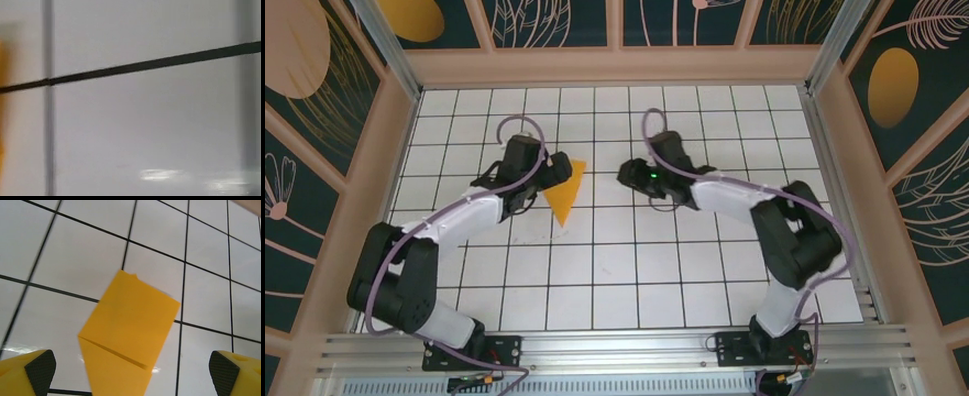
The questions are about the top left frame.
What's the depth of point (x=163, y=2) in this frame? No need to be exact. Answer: 17 centimetres.
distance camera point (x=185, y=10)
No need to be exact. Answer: It's about 17 centimetres away.
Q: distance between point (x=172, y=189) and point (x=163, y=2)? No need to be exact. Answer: Best guess: 8 centimetres.
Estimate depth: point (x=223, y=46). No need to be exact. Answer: The camera is 16 centimetres from point (x=223, y=46).
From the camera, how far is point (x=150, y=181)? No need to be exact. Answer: It's 17 centimetres away.
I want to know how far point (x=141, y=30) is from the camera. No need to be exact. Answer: Point (x=141, y=30) sits about 18 centimetres away.
